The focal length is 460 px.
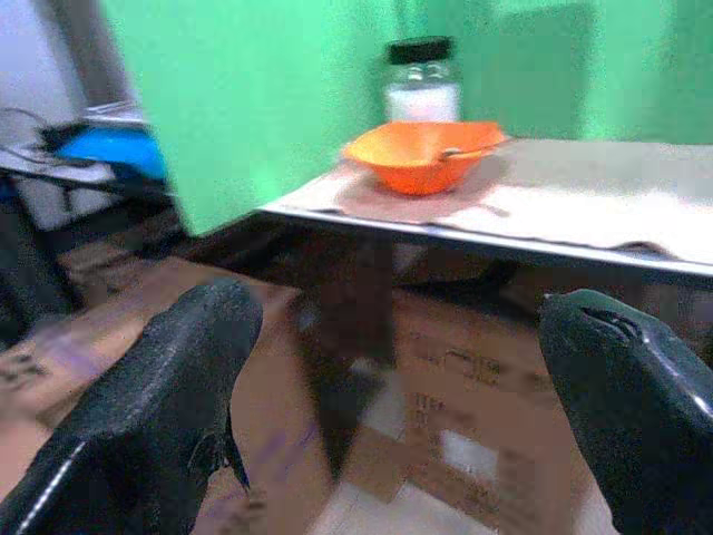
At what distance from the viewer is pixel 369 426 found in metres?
1.06

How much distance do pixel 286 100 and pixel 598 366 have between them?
1.858 feet

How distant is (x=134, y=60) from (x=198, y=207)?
0.518 ft

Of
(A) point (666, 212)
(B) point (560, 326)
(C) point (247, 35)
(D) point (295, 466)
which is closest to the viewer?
(B) point (560, 326)

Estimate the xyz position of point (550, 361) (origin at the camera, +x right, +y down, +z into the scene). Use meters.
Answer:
(0.040, 0.019, 0.095)

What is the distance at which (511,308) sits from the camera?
0.61 m

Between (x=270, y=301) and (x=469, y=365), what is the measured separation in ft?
1.04

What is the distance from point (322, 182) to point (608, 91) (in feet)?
1.32

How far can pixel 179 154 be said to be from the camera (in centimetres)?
49.0

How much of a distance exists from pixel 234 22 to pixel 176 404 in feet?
1.78

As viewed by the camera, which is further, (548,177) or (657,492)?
(548,177)

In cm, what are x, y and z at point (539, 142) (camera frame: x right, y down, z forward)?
(26.4, -18.6, 66.6)

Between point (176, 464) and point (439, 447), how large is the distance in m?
0.83

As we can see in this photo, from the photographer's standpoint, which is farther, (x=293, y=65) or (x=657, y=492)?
(x=293, y=65)

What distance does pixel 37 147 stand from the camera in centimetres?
94.7

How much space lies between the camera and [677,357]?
0.07 meters

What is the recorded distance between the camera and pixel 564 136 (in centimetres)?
65.8

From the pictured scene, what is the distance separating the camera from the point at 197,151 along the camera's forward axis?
503 millimetres

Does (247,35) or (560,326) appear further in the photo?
(247,35)

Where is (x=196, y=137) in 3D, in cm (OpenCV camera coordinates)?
(-18.0, -14.4, 49.9)

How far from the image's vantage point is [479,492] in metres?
0.81

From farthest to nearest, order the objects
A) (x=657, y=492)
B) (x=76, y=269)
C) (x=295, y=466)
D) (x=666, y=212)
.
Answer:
(x=76, y=269), (x=295, y=466), (x=666, y=212), (x=657, y=492)

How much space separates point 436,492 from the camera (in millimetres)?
890
